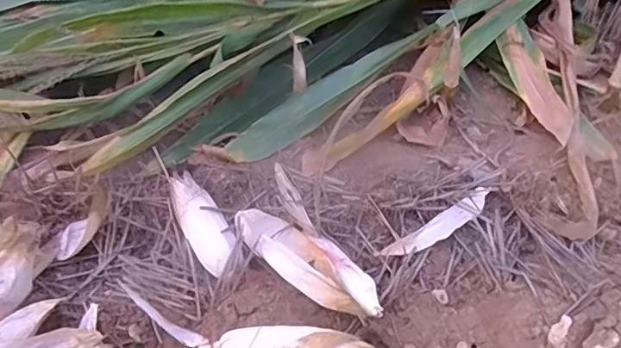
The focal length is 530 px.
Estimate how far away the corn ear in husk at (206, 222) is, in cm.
85.3
